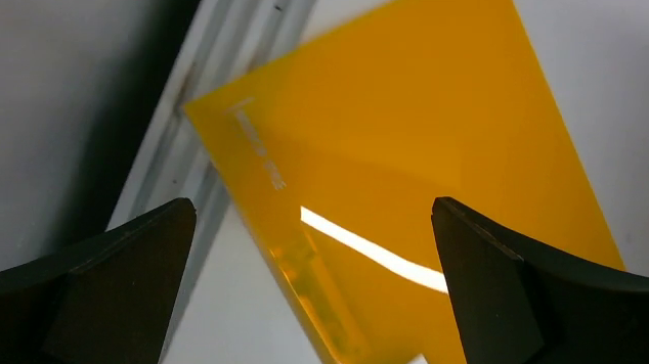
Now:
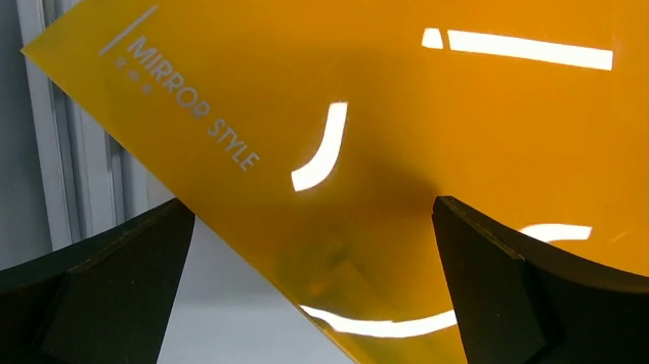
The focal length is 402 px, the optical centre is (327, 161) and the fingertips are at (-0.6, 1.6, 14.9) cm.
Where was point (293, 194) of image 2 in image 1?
[299, 219]
